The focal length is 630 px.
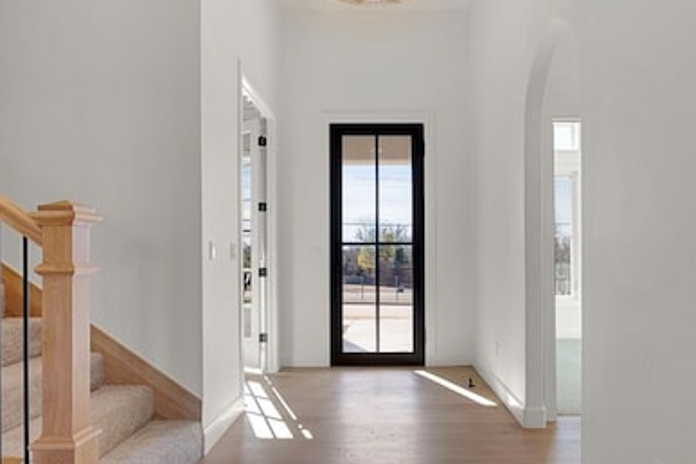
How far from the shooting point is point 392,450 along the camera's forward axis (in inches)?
131

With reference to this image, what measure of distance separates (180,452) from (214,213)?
133 cm

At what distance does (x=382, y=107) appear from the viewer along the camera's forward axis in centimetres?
599

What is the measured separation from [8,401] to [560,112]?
395 centimetres

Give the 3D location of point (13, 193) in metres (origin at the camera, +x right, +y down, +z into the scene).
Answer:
(-1.78, -0.20, 3.47)

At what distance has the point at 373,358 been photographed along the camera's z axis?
19.4 ft

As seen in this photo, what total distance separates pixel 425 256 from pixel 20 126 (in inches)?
139

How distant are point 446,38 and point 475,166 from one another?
4.30 feet

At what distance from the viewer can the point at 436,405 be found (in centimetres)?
431

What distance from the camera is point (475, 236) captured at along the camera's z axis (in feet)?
18.6

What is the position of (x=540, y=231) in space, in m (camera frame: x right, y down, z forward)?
(1.17, 0.00, 3.74)

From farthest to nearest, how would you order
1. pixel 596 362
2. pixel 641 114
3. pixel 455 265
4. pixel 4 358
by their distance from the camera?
pixel 455 265 > pixel 4 358 > pixel 596 362 > pixel 641 114

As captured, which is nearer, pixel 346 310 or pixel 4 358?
pixel 4 358

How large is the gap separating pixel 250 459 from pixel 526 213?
2.11m

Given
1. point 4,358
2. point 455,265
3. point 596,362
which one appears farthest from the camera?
point 455,265

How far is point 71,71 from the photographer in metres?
3.49

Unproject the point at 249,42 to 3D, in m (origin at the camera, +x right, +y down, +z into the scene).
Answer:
(-0.71, -1.36, 4.65)

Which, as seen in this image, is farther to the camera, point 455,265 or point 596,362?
point 455,265

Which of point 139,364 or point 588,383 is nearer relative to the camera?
point 588,383

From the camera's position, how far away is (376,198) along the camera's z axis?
237 inches

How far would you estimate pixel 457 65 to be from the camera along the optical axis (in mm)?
5989

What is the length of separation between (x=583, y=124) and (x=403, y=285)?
3488 millimetres

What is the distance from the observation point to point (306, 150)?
6.03 m
